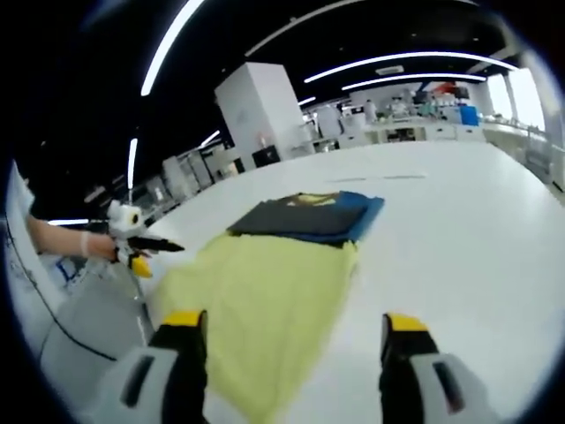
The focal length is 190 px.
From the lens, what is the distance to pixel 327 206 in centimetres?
38.7

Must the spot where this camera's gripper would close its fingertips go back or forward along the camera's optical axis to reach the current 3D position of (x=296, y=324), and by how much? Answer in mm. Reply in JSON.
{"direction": "forward", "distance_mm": 44}

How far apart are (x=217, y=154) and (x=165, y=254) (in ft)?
18.746

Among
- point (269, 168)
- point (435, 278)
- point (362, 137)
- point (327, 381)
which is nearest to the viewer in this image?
point (327, 381)

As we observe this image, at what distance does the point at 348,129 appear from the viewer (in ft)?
6.999

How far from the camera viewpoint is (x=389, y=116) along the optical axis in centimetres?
420.7

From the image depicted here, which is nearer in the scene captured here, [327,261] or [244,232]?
[327,261]

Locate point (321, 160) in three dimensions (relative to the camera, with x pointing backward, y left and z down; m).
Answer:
(-0.909, -0.155, -0.348)

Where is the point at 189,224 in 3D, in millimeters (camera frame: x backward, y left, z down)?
(-710, 440, -11)

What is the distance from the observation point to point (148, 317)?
0.245 metres

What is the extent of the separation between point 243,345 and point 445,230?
30.1 cm

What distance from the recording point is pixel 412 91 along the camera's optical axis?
379.7 cm

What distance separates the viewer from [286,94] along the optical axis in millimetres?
2738

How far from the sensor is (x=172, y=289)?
0.993 ft

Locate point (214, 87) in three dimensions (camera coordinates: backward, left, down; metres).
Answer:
(-2.605, 1.488, -2.704)

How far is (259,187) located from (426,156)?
2.321ft

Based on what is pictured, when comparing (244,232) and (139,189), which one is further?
(139,189)

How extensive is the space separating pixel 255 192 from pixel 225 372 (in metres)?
0.696

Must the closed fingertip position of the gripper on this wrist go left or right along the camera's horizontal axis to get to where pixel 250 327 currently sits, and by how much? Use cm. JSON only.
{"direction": "left", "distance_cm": 5.8}

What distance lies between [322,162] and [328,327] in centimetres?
81.4

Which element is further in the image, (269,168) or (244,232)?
(269,168)

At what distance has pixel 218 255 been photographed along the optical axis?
360 millimetres

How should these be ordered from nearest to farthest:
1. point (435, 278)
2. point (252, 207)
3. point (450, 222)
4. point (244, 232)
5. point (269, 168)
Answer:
1. point (435, 278)
2. point (450, 222)
3. point (244, 232)
4. point (252, 207)
5. point (269, 168)

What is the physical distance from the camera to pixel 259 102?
2.397m

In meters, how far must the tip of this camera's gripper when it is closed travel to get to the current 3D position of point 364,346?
0.071

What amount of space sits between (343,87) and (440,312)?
6.928 meters

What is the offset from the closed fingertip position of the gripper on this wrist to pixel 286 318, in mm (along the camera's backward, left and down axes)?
(-56, 17, 43)
